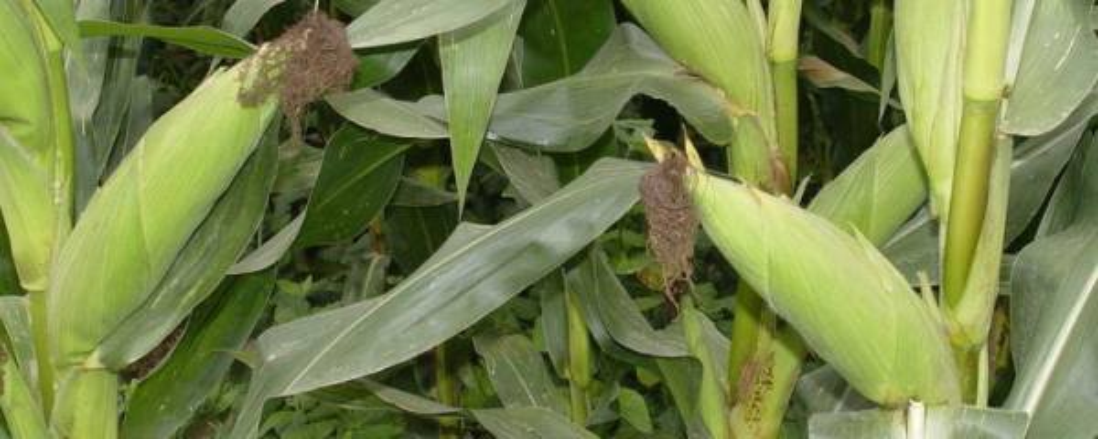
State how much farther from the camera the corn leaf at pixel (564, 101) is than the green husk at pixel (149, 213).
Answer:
0.24 m
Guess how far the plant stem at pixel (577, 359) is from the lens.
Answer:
2.22 m
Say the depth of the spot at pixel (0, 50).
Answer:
1.54 m
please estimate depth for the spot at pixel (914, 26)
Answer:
1.56 m
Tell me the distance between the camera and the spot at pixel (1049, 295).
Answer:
1.66 m
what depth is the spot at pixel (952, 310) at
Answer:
1.54 m
